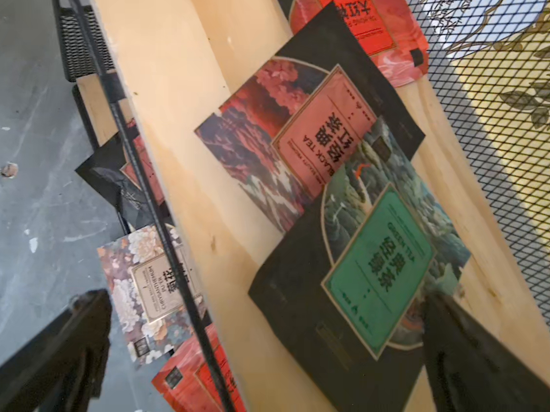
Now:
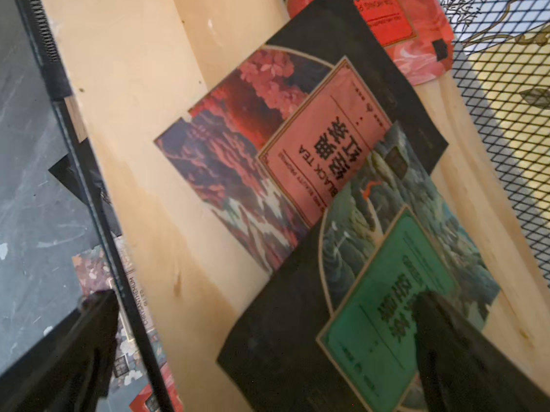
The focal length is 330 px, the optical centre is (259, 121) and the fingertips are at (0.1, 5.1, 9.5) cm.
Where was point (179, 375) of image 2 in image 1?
[217, 314]
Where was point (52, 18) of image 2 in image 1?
[111, 38]
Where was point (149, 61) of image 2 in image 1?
[184, 70]
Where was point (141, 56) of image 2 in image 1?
[178, 66]
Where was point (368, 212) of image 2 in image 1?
[359, 187]
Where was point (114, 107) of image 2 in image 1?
[160, 106]
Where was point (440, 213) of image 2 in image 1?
[418, 190]
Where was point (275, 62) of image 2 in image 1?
[282, 69]
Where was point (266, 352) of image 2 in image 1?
[284, 291]
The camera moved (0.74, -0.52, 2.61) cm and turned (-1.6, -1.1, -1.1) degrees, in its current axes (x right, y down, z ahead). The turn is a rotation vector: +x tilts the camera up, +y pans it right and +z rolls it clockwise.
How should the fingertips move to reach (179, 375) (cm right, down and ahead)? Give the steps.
Same point in image 1: (217, 314)
Lens distortion: small
Corrected for the turn = (217, 314) rotated by (1.6, 1.1, 1.1) degrees = (220, 301)
Disparity in y = 301 − 375 = -74 px
Pixels from centre = 301 − 121 = 180 px
Depth = (focal length × move down − pixels from centre × move ahead) / disparity = (330 × (-0.52) − 180 × 2.61) / (-74) = (-171.6 − 469.8) / (-74) = -641.4 / (-74) = 8.7 cm
Right of the camera ≈ -2.1 cm
Down from the camera ≈ 6.3 cm
Offset = (right, down, depth) − fingertips = (-2.1, 6.3, 8.7) − (0.1, 5.1, 9.5) = (-2.2, 1.2, -0.8) cm
Would closing now pinch that exact spot? maybe
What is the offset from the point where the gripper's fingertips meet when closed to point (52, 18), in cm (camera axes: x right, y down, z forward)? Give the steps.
Same point in image 1: (111, 38)
Lens distortion: small
Corrected for the turn = (111, 38) rotated by (1.6, 1.1, 1.1) degrees = (119, 26)
Disparity in x = 119 − 52 = 67 px
Pixels from centre = 119 − 259 = -140 px
Depth = (focal length × move right − pixels from centre × move ahead) / disparity = (330 × 0.74 − (-140) × 2.61) / 67 = (244.2 − (-365.4)) / 67 = 609.6 / 67 = 9.1 cm
Right of the camera ≈ -5.7 cm
Down from the camera ≈ -2.6 cm
Offset = (right, down, depth) − fingertips = (-5.7, -2.6, 9.1) − (0.1, 5.1, 9.5) = (-5.8, -7.7, -0.4) cm
Would closing now pinch that exact spot? no
